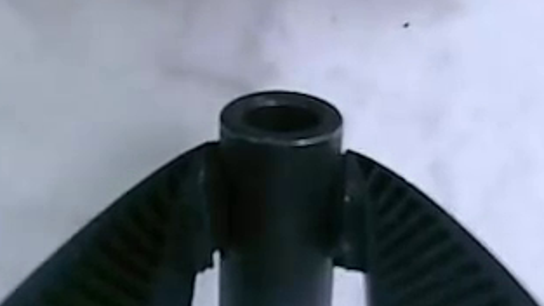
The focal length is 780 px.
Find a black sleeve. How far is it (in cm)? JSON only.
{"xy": [278, 223], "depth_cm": 12.2}
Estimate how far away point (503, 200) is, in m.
0.16
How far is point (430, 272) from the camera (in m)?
0.10
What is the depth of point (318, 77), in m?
0.15
